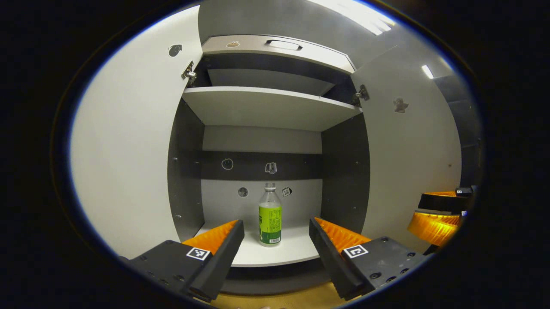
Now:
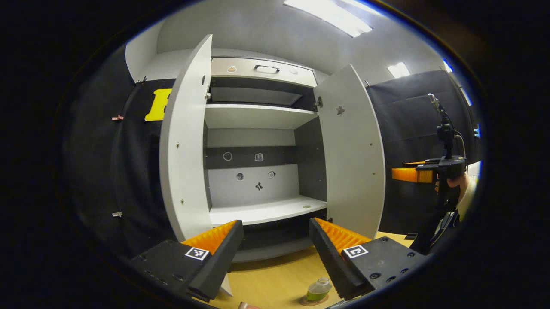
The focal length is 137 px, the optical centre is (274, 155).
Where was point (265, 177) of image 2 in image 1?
[277, 195]
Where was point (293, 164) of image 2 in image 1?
[317, 178]
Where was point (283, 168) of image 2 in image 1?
[303, 184]
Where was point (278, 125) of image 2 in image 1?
[301, 123]
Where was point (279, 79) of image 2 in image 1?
[302, 56]
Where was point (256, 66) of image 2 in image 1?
[269, 41]
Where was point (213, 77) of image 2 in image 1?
[205, 54]
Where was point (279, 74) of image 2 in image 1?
[302, 52]
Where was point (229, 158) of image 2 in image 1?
[230, 166]
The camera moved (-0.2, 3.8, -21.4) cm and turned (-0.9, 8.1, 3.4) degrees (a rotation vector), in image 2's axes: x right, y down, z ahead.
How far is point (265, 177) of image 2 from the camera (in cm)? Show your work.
Same point in image 1: (277, 195)
Lens distortion: too large to triangulate
Depth: about 73.7 cm
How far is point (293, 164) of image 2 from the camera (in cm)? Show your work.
Same point in image 1: (317, 178)
Lens distortion: small
With the camera's turn undone = (317, 178) rotated by (0.9, -8.1, -3.4) degrees = (298, 173)
Shift in y = 173 - 164 = 9 px, too small to triangulate
Depth: about 80.2 cm
